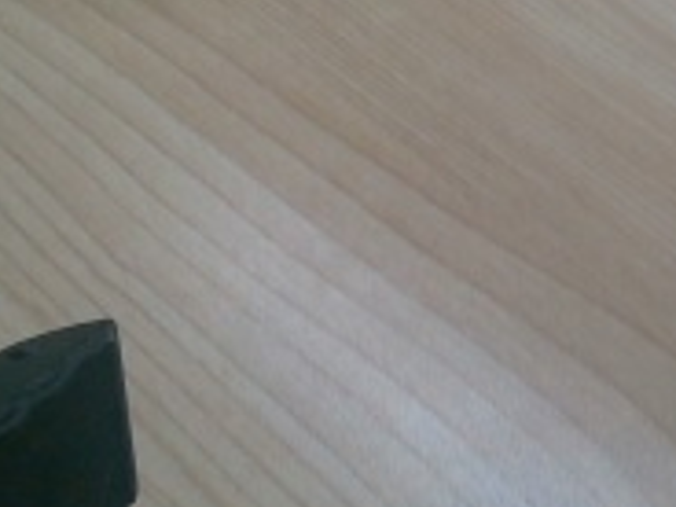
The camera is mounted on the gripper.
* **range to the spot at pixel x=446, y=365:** 15.8 cm
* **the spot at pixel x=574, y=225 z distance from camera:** 17.4 cm
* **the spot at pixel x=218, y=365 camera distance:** 16.3 cm
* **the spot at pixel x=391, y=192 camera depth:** 18.3 cm
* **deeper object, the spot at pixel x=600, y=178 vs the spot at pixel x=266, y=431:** the spot at pixel x=600, y=178
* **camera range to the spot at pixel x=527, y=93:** 19.7 cm
